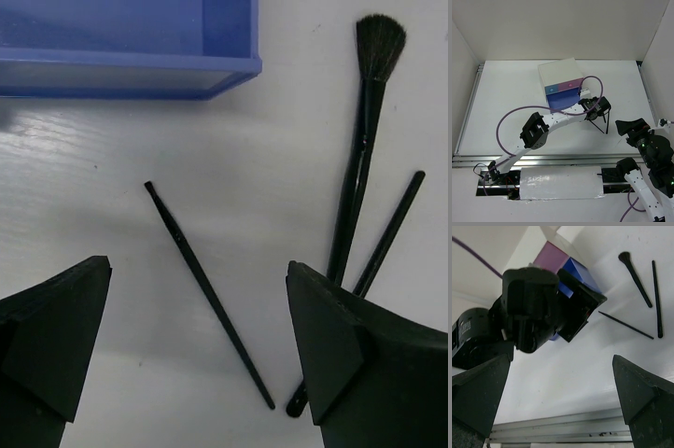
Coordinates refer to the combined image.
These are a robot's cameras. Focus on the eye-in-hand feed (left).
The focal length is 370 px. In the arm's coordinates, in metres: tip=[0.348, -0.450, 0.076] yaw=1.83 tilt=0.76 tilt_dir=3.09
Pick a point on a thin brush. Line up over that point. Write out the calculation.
Thin brush: pixel (208, 294)
Where the gripper would land: (172, 241)
Gap right in the image ≈ 0.019 m
Gap up in the image ≈ -0.032 m
Image right, in the arm's axes = (cos(yaw), sin(yaw)) = (cos(1.83), sin(1.83)) = (-0.256, 0.967)
Image up, in the arm's axes = (-sin(yaw), cos(yaw)) = (-0.967, -0.256)
Move = gap right × image right + gap up × image up = 0.019 × (-0.256, 0.967) + (-0.032) × (-0.967, -0.256) = (0.026, 0.027) m
Target = tip + move = (0.348, -0.450) + (0.026, 0.027) = (0.374, -0.423) m
Length of the move = √(0.026² + 0.027²) = 0.037 m
Already lined up (within 0.02 m)? 0.037 ≥ 0.02, so no
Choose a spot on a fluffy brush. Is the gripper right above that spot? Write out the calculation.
Fluffy brush: pixel (359, 150)
Where the gripper would land: (172, 241)
Gap right in the image ≈ 0.107 m
Gap up in the image ≈ 0.050 m
Image right, in the arm's axes = (cos(yaw), sin(yaw)) = (cos(1.83), sin(1.83)) = (-0.256, 0.967)
Image up, in the arm's axes = (-sin(yaw), cos(yaw)) = (-0.967, -0.256)
Move = gap right × image right + gap up × image up = 0.107 × (-0.256, 0.967) + 0.050 × (-0.967, -0.256) = (-0.076, 0.091) m
Target = tip + move = (0.348, -0.450) + (-0.076, 0.091) = (0.272, -0.359) m
Length of the move = √((-0.076)² + 0.091²) = 0.119 m
Lined up (within 0.02 m)? 0.119 ≥ 0.02, so no
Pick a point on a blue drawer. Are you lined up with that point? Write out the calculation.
Blue drawer: pixel (99, 65)
Where the gripper would land: (172, 241)
Gap right in the image ≈ -0.035 m
Gap up in the image ≈ 0.072 m
Image right, in the arm's axes = (cos(yaw), sin(yaw)) = (cos(1.83), sin(1.83)) = (-0.256, 0.967)
Image up, in the arm's axes = (-sin(yaw), cos(yaw)) = (-0.967, -0.256)
Move = gap right × image right + gap up × image up = -0.035 × (-0.256, 0.967) + 0.072 × (-0.967, -0.256) = (-0.061, -0.052) m
Target = tip + move = (0.348, -0.450) + (-0.061, -0.052) = (0.287, -0.502) m
Length of the move = √((-0.061)² + (-0.052)²) = 0.080 m
Lined up (within 0.02 m)? 0.080 ≥ 0.02, so no
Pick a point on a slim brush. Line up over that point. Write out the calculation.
Slim brush: pixel (389, 234)
Where the gripper would land: (172, 241)
Gap right in the image ≈ 0.135 m
Gap up in the image ≈ -0.002 m
Image right, in the arm's axes = (cos(yaw), sin(yaw)) = (cos(1.83), sin(1.83)) = (-0.256, 0.967)
Image up, in the arm's axes = (-sin(yaw), cos(yaw)) = (-0.967, -0.256)
Move = gap right × image right + gap up × image up = 0.135 × (-0.256, 0.967) + (-0.002) × (-0.967, -0.256) = (-0.033, 0.131) m
Target = tip + move = (0.348, -0.450) + (-0.033, 0.131) = (0.315, -0.319) m
Length of the move = √((-0.033)² + 0.131²) = 0.135 m
Already lined up (within 0.02 m)? 0.135 ≥ 0.02, so no
